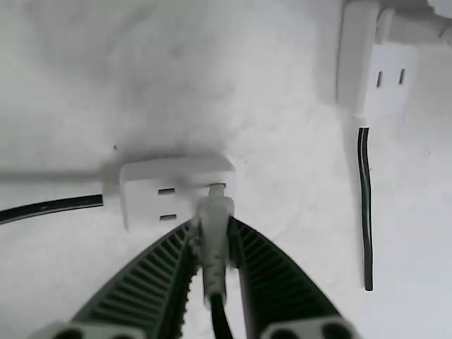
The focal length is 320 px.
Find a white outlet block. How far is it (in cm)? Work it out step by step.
Position in the image: (376, 72)
Opposite edges: (339, 62), (415, 68)
Apparent size = sqrt((415 - 339)^2 + (68 - 62)^2) = 76 px
Real size ≈ 3.6 cm
Distance from the camera = focal length * real size / apparent size = 320 * 3.6 / 76 = 15.2 cm
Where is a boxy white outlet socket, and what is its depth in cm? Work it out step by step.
Position in the image: (162, 190)
Opposite edges: (121, 197), (234, 188)
Apparent size = sqrt((234 - 121)^2 + (197 - 188)^2) = 113 px
Real size ≈ 5.3 cm
Distance from the camera = focal length * real size / apparent size = 320 * 5.3 / 113 = 15.0 cm
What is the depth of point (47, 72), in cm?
12.4
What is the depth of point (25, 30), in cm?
11.7
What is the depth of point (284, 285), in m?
0.093
